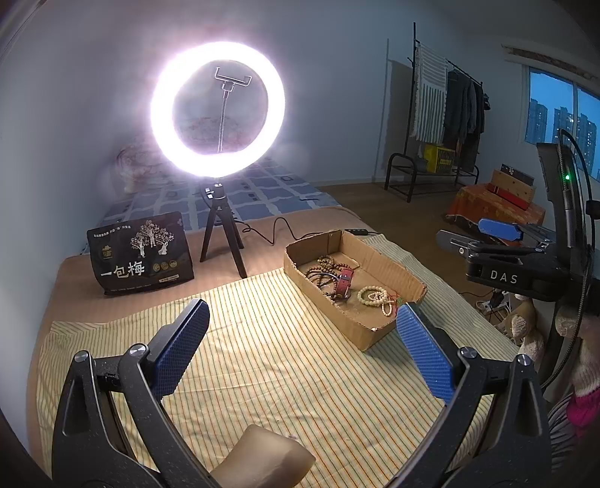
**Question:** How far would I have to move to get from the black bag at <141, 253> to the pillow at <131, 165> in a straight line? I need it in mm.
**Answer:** 827

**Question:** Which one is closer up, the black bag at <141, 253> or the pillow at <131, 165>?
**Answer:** black bag

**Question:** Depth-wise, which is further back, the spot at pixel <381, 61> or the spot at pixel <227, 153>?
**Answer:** spot at pixel <381, 61>

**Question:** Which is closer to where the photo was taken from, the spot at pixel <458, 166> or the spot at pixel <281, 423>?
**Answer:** spot at pixel <281, 423>

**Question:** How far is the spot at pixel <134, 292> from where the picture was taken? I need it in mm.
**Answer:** 403

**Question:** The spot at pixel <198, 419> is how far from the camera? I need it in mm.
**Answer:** 218

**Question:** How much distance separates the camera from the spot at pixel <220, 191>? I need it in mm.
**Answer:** 443

